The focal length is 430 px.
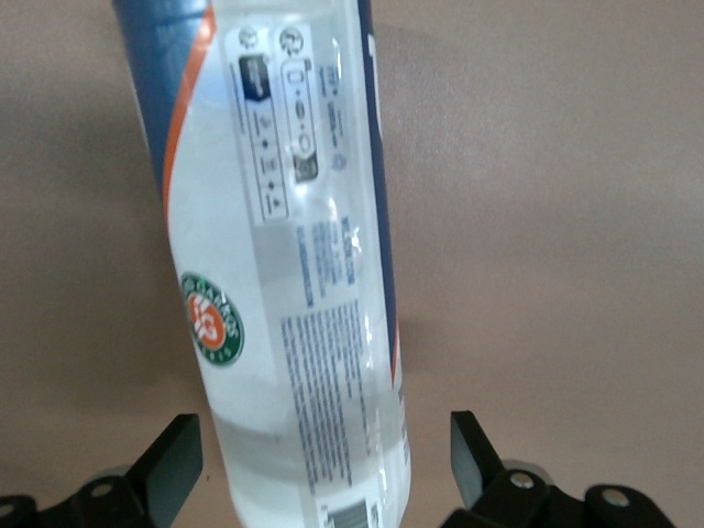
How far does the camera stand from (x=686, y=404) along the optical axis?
0.758ft

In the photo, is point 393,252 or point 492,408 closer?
point 393,252

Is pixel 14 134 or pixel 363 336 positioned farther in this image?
pixel 14 134

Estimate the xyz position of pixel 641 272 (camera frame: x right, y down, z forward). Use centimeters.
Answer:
(13.8, 0.3, 20.3)

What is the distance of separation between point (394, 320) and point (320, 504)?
2.41 inches

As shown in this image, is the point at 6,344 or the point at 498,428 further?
the point at 498,428

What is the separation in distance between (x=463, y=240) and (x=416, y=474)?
127 mm

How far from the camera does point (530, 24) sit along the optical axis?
0.540ft

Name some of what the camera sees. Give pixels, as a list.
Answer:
- clear-plastic cylindrical tennis can (288, 276)

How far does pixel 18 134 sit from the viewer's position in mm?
154

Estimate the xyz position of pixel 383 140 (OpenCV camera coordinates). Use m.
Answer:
(0.011, -0.050, 0.170)

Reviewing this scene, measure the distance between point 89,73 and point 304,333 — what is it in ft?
0.41

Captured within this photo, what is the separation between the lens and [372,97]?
0.371 feet

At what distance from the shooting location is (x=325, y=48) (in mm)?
99

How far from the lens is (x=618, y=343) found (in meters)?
0.21

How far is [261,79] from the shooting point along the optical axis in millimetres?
97

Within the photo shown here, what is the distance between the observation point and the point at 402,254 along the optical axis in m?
0.19

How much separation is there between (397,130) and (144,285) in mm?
122
